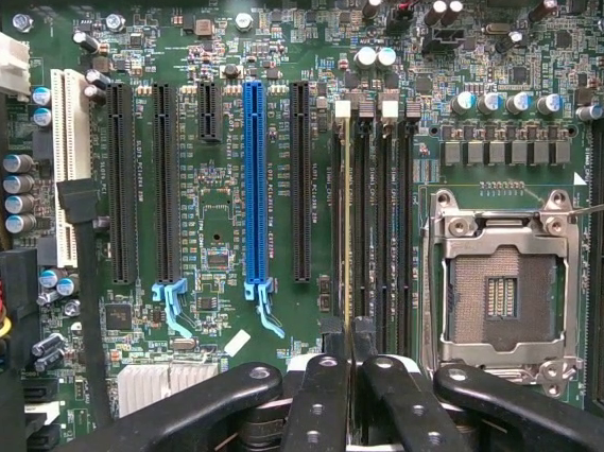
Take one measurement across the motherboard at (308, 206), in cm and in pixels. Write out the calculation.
Physical size ~ 27.1 cm
Edges: (8, 219), (589, 194)
Size in pixels = sqrt((589 - 8)**2 + (219 - 194)**2) = 582 px
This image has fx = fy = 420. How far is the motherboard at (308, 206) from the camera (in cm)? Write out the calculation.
Distance = focal length * physical size / size in pixels = 420 * 27.1 / 582 = 19.6 cm
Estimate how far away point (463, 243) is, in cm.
19.5
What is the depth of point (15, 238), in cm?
19.3
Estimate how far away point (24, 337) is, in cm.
18.4
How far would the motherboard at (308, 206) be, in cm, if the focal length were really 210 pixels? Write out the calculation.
Distance = focal length * physical size / size in pixels = 210 * 27.1 / 582 = 9.8 cm
